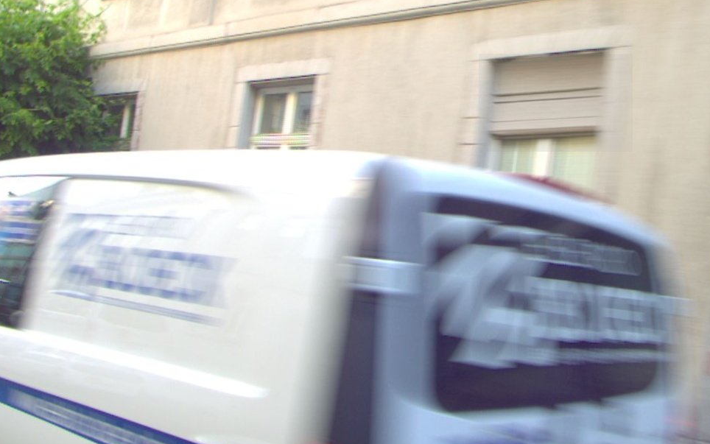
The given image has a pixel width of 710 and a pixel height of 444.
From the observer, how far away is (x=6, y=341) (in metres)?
2.59

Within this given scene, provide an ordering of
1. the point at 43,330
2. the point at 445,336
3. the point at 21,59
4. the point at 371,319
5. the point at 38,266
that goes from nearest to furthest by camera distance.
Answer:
the point at 371,319 → the point at 445,336 → the point at 43,330 → the point at 38,266 → the point at 21,59

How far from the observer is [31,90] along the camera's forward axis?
30.7 feet

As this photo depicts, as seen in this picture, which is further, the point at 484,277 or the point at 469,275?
the point at 484,277

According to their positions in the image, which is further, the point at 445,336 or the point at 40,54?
the point at 40,54

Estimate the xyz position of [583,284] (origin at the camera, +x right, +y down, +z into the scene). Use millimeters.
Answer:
(648, 170, 1988)

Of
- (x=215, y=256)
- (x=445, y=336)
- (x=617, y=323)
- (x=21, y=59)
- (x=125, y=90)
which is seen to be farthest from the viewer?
(x=125, y=90)

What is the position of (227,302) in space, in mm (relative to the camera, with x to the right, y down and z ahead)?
(-291, 184, 1733)

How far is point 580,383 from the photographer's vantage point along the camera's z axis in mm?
1923

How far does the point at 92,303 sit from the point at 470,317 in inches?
47.7

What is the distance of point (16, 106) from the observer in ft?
30.9

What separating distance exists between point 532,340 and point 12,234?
6.65 ft

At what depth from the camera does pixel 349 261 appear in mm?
1562

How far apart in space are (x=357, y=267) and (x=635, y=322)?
1200mm

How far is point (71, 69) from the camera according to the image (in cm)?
1075

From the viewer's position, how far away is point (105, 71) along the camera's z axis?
34.7 feet

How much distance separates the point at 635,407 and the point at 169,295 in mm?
1434

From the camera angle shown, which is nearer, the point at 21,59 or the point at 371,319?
the point at 371,319

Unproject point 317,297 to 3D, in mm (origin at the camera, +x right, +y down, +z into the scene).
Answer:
(-68, 141, 1393)

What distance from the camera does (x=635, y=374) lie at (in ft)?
7.39

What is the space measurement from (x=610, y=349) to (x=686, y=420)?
2.29 feet

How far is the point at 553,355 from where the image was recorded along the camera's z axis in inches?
74.9

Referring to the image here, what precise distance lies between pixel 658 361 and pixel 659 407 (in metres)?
0.16
